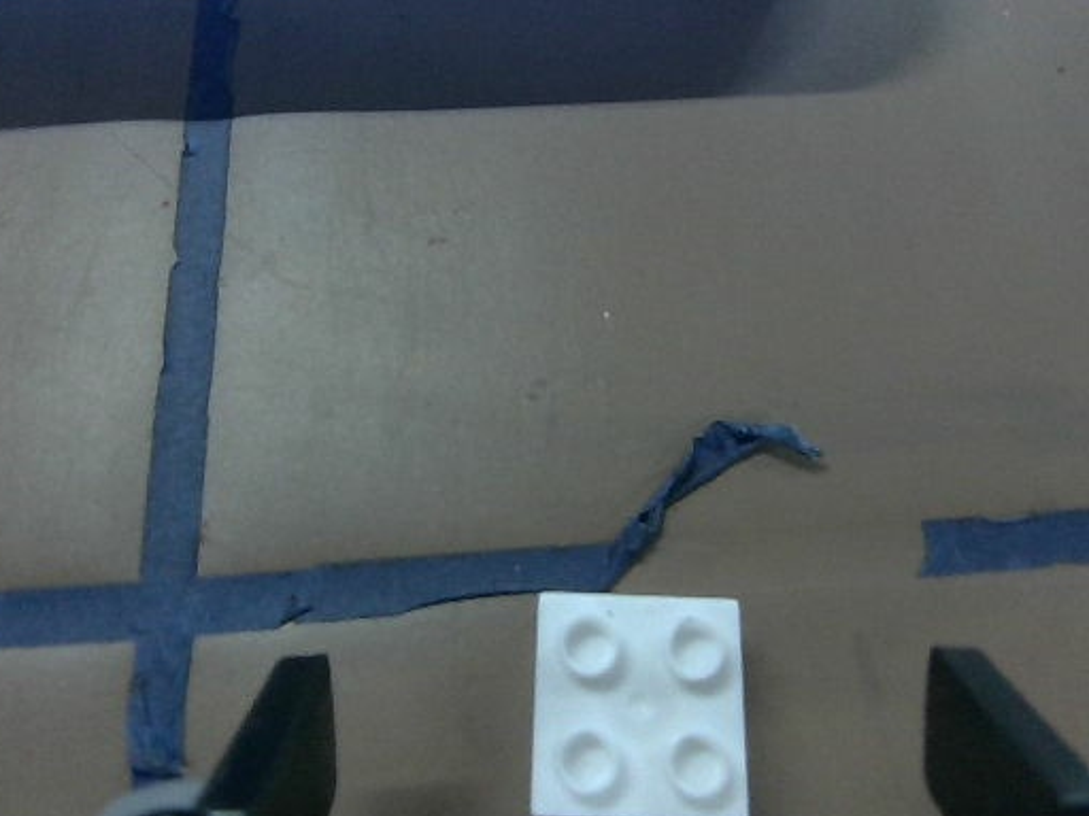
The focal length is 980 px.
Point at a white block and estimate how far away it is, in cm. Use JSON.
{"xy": [639, 712], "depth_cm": 15.1}
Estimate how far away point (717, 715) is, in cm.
15.1
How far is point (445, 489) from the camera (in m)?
0.183
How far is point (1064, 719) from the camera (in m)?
0.168
